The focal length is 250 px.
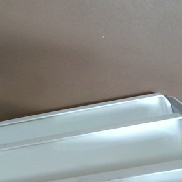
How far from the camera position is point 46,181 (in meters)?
0.253

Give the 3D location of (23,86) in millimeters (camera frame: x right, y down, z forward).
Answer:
(-85, -6, 308)

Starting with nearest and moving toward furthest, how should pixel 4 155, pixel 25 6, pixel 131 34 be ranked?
1. pixel 4 155
2. pixel 25 6
3. pixel 131 34

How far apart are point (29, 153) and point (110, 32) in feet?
0.542

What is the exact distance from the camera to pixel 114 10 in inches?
11.46

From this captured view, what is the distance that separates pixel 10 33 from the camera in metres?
0.287

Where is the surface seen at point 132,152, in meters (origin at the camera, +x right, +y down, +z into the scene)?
(0.042, 0.062, 0.250)

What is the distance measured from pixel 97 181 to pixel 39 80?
167 mm

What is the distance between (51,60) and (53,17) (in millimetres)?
48

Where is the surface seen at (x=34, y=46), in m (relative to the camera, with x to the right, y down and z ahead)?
(-0.067, -0.052, 0.295)

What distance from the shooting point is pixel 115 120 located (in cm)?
30.7

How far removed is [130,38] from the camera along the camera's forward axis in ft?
0.991

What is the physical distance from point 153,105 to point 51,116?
12.4 centimetres

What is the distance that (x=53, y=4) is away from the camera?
0.929ft

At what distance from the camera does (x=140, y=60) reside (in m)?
0.311

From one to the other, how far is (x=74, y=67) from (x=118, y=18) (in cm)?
7.5

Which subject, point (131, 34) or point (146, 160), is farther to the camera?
point (131, 34)

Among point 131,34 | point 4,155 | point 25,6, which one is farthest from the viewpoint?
point 131,34

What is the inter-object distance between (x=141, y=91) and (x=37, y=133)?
143 mm

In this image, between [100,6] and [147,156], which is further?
[100,6]

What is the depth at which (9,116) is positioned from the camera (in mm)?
318

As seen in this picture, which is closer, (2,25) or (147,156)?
(147,156)

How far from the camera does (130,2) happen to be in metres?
0.291
